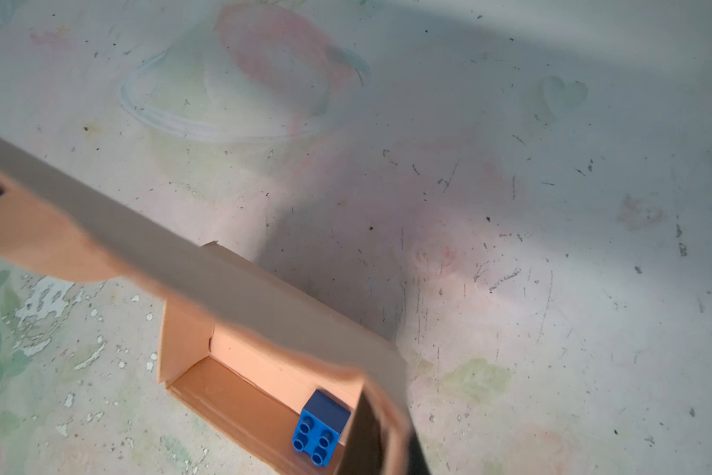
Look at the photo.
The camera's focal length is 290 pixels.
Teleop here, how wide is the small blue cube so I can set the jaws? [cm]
around 3.0 centimeters
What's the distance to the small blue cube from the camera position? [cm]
around 20.4 centimeters
